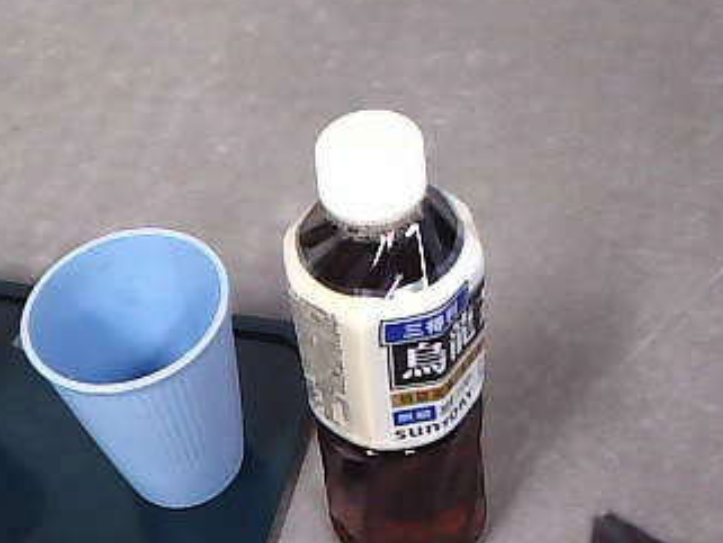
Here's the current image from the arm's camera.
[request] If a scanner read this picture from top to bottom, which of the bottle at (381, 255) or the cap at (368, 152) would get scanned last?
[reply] the bottle
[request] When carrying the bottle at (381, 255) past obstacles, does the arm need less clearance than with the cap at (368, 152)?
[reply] no
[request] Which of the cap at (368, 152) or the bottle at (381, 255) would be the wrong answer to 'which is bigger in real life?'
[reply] the cap
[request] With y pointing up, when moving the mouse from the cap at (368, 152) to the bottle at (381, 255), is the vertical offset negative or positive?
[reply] negative
